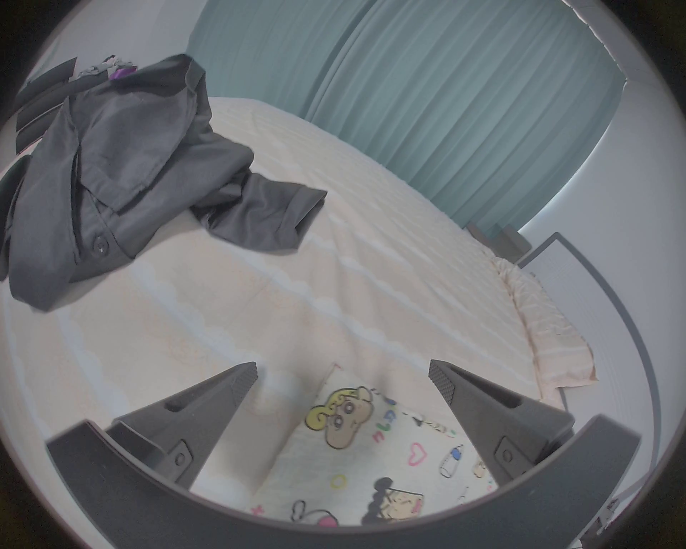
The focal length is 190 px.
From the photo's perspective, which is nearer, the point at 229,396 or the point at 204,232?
the point at 229,396

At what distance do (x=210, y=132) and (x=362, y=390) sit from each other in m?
0.320

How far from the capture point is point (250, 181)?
0.199 m

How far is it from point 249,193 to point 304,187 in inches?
2.88

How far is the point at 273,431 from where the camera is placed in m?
0.088

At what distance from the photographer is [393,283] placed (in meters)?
0.245

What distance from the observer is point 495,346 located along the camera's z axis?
29.4 cm

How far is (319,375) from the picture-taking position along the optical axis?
12.6 centimetres

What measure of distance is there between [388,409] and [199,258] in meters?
0.204

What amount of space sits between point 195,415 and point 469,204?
155.1 centimetres

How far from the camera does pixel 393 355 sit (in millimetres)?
170

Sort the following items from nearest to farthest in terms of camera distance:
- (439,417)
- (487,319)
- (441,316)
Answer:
(439,417), (441,316), (487,319)

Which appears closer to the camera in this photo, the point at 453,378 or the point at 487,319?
the point at 453,378

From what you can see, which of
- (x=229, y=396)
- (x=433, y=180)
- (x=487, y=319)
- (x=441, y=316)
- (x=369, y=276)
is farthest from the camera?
(x=433, y=180)

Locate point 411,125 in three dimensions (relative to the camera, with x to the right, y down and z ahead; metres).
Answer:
(0.425, -0.921, 0.913)

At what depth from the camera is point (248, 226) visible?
170mm

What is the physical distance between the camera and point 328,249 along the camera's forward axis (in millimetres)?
221

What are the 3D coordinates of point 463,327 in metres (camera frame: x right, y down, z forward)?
(0.201, 0.088, 0.269)

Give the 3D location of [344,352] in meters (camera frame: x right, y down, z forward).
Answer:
(0.002, 0.065, 0.148)

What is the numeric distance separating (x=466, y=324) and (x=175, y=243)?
1.345ft

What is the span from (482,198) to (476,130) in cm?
47.0

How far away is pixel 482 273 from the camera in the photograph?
561 millimetres

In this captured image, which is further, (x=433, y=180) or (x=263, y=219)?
(x=433, y=180)
